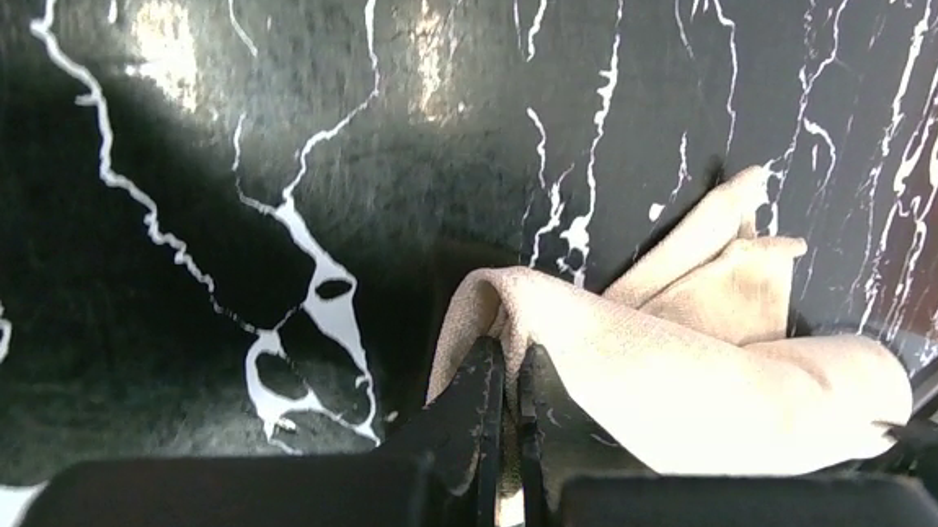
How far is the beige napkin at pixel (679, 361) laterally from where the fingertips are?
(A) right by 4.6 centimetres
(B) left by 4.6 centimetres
(A) right by 4.6 centimetres
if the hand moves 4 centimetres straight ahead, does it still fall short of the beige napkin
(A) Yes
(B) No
(B) No
